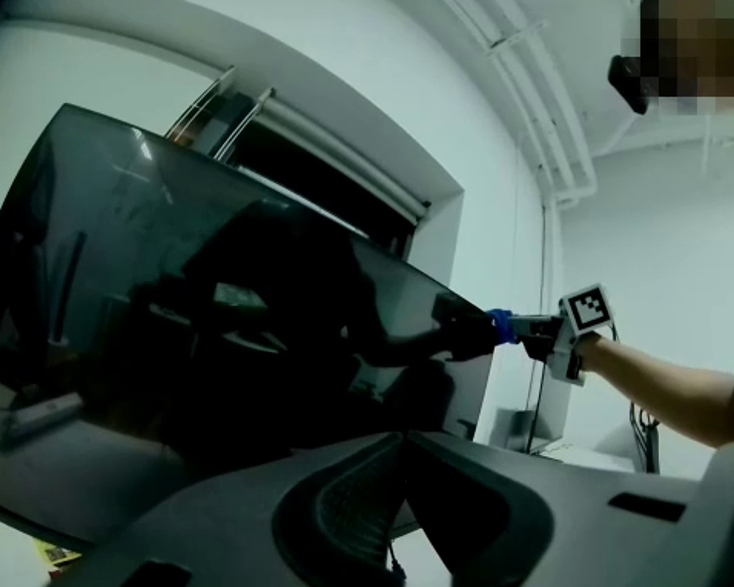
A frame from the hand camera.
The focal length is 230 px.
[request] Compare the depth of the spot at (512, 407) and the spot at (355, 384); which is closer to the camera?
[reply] spot at (355, 384)
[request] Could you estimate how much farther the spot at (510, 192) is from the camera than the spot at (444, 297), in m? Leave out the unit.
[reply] 0.843
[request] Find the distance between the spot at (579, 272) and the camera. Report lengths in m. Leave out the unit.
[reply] 1.407
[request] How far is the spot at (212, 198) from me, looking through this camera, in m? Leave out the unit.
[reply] 0.166
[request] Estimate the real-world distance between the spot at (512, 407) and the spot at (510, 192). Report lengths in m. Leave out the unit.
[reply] 1.216
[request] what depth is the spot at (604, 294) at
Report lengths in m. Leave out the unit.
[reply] 0.231
